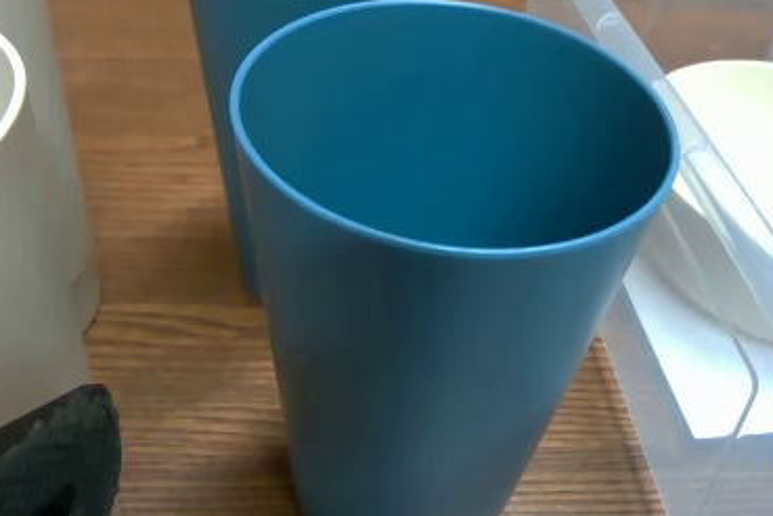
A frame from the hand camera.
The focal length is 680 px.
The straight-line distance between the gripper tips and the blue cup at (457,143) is 11.2cm.
